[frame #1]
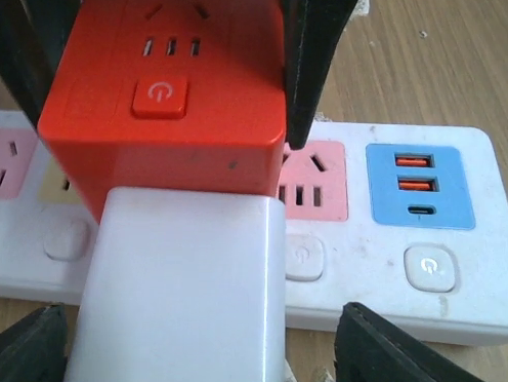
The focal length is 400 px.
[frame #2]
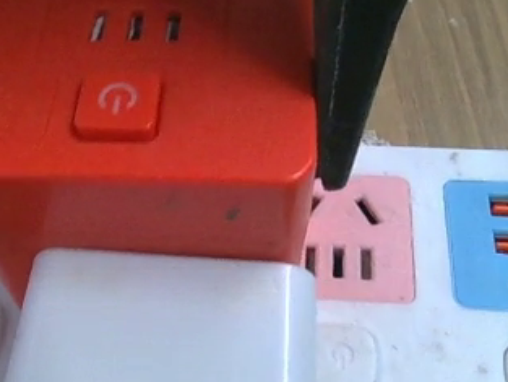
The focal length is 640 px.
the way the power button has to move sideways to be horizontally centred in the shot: right.
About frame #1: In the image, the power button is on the left.
